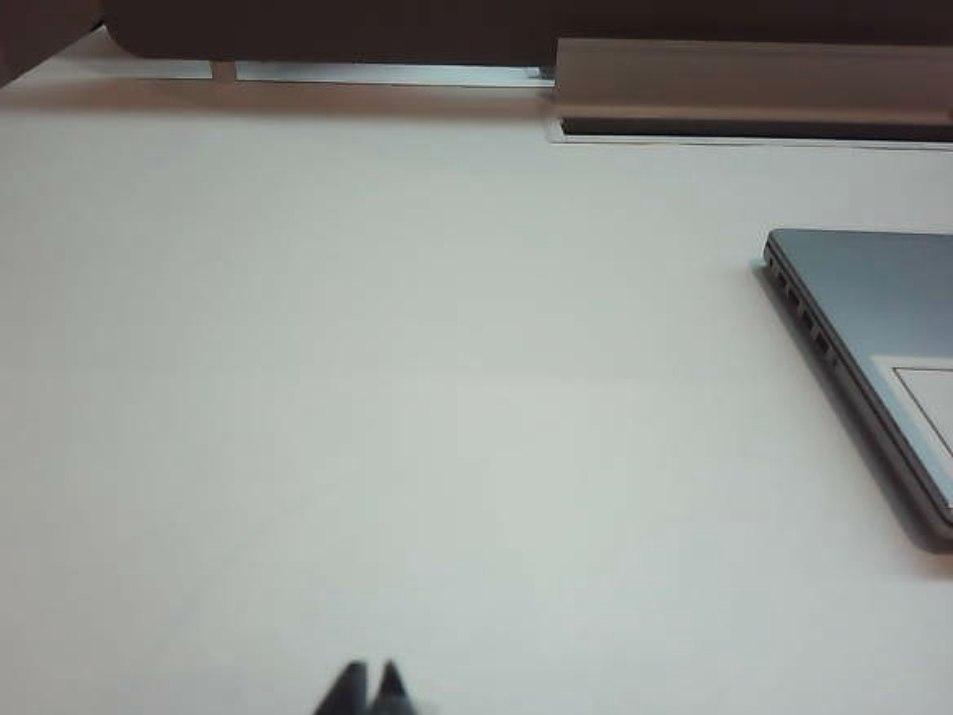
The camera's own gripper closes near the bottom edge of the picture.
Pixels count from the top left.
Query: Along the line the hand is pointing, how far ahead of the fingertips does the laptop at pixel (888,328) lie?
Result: 26.2 cm
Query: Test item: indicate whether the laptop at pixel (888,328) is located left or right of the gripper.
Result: right
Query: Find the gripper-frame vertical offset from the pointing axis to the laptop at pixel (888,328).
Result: 6.5 cm down
